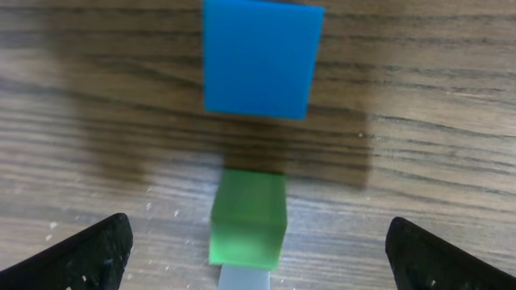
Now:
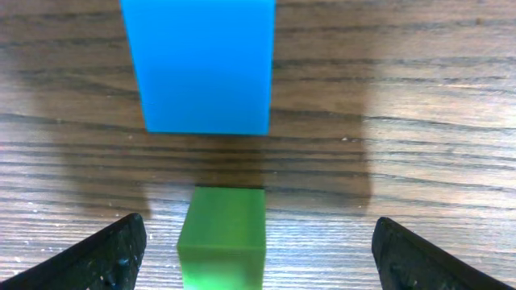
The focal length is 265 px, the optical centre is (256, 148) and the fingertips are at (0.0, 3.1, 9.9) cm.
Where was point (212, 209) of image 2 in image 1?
[239, 189]
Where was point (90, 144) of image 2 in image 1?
[137, 123]
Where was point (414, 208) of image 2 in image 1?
[417, 203]
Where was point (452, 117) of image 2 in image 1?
[457, 122]
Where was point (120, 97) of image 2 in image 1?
[170, 82]
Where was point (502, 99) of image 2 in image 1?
[502, 109]
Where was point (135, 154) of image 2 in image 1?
[174, 135]
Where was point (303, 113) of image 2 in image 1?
[327, 109]
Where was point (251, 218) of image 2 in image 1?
[274, 198]
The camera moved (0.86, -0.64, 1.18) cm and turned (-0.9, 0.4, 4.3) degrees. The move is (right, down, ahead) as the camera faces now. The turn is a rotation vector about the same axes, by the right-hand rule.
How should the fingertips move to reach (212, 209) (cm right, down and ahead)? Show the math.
Match in image 1: (239, 189)
Lens distortion: small
Corrected for the turn = (239, 189) rotated by (0.9, -0.4, -4.3) degrees = (240, 186)
Parallax in x = 240 - 212 = 28 px
Pixels from centre = 240 - 256 = -16 px
Depth = (focal length * move right - pixels from centre * move ahead) / parallax = (265 * 0.86 - (-16) * 1.18) / 28 = (227.9 - (-18.88)) / 28 = 246.78 / 28 = 8.8 cm
Right of the camera = (x - centre x) * depth / focal length = (212 - 256) * 8.8 / 265 = -1.5 cm
Down from the camera = (y - centre y) * depth / focal length = (209 - 148) * 8.8 / 265 = 2.0 cm
Offset = (right, down, depth) - fingertips = (-1.5, 2.0, 8.8) - (0.0, 3.1, 9.9) = (-1.5, -1.1, -1.1) cm
Between the fingers? maybe
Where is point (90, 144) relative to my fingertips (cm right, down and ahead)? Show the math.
Match in image 1: (137, 123)
Lens distortion: small
Corrected for the turn = (137, 123) rotated by (0.9, -0.4, -4.3) degrees = (133, 128)
Parallax in x = 133 - 90 = 43 px
Pixels from centre = 133 - 256 = -123 px
Depth = (focal length * move right - pixels from centre * move ahead) / parallax = (265 * 0.86 - (-123) * 1.18) / 43 = (227.9 - (-145.14)) / 43 = 373.04 / 43 = 8.7 cm
Right of the camera = (x - centre x) * depth / focal length = (90 - 256) * 8.7 / 265 = -5.4 cm
Down from the camera = (y - centre y) * depth / focal length = (144 - 148) * 8.7 / 265 = -0.1 cm
Offset = (right, down, depth) - fingertips = (-5.4, -0.1, 8.7) - (0.0, 3.1, 9.9) = (-5.4, -3.2, -1.2) cm
Between the fingers? no
